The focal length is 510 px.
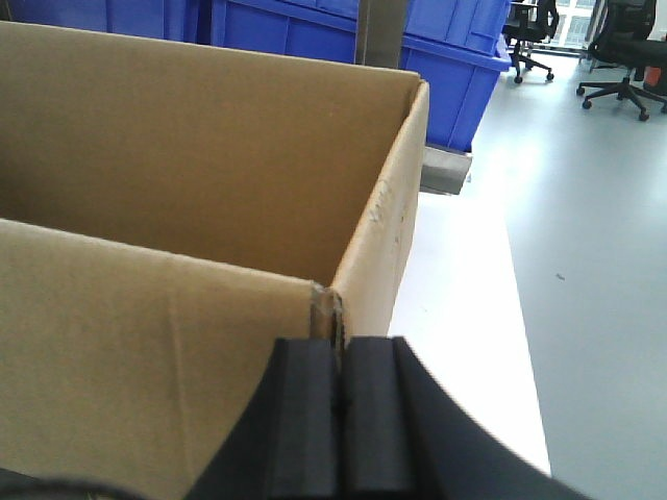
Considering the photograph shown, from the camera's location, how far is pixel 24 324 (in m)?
0.176

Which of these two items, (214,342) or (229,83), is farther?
(229,83)

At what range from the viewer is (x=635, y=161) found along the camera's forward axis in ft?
9.697

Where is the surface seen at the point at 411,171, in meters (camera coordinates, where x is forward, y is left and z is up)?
(0.342, -0.052, 0.040)

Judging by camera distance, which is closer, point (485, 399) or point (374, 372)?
point (374, 372)

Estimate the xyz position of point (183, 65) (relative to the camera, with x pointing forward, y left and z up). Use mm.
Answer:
(409, 117, 131)

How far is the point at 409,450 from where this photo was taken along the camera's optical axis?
0.255 ft

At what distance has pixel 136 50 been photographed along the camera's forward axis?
1.348ft

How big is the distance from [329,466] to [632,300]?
83.63 inches

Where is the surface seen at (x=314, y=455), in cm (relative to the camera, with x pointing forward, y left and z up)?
(7.2, 0.3, -3.1)

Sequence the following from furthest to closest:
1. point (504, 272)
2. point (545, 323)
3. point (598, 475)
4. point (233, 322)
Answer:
point (545, 323), point (598, 475), point (504, 272), point (233, 322)

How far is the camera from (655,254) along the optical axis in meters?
2.153

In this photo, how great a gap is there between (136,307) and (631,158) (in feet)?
11.027

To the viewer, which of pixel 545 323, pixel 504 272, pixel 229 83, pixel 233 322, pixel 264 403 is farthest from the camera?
pixel 545 323

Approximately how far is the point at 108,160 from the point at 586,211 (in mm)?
2403

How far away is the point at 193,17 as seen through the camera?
0.799 metres

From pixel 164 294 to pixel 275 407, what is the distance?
8.1 cm

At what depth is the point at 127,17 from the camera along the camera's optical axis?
2.589 ft

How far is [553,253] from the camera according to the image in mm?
2120

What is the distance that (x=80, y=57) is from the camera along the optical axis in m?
0.425

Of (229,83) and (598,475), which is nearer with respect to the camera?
(229,83)

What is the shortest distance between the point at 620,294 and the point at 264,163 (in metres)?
1.873

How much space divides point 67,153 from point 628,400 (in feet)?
5.230
